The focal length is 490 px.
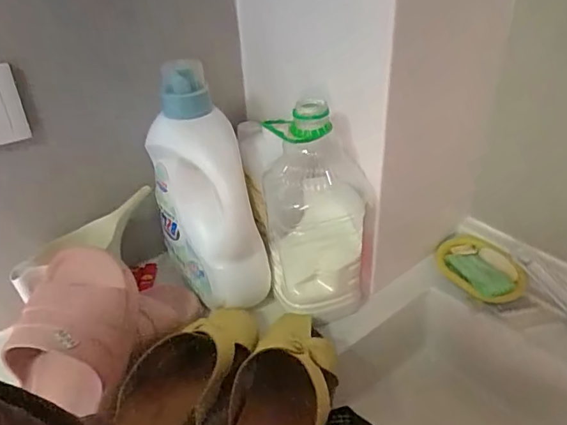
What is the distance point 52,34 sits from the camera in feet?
1.66

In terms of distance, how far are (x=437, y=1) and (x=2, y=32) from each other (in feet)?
1.60

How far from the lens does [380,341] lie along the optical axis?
2.318 feet

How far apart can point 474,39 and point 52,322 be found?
627mm

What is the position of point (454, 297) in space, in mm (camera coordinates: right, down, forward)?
(241, 119, 679)

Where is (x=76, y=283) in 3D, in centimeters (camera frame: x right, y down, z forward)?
(-21.9, 7.5, 52.0)

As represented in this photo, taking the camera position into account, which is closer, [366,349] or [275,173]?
[275,173]

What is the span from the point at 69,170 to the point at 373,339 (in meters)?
0.52

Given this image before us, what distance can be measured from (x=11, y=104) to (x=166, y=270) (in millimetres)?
338

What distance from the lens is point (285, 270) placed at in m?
0.60

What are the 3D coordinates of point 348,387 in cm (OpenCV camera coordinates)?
(9.7, 26.1, 72.2)

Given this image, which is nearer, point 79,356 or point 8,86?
point 79,356

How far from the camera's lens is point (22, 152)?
539 mm

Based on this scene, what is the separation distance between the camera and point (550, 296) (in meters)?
0.65

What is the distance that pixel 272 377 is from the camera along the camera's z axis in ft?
1.85

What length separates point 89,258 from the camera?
54.4 centimetres

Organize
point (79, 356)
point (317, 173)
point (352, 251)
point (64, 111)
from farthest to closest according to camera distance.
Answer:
point (64, 111), point (352, 251), point (317, 173), point (79, 356)

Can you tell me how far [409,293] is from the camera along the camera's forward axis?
690mm

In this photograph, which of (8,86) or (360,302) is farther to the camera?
(360,302)

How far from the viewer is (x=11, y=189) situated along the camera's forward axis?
561 mm

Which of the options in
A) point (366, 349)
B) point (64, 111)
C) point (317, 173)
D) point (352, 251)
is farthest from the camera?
point (366, 349)

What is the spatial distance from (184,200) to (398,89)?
1.177 ft

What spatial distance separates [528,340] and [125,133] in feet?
2.02
